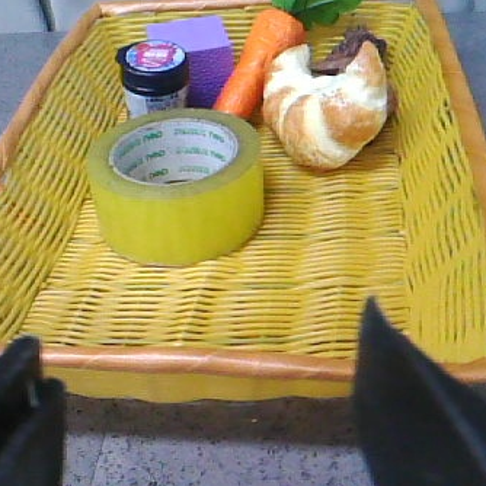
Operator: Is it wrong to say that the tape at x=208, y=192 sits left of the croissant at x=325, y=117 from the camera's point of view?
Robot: No
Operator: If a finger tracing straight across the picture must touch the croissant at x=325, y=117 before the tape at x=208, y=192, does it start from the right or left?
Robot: Right
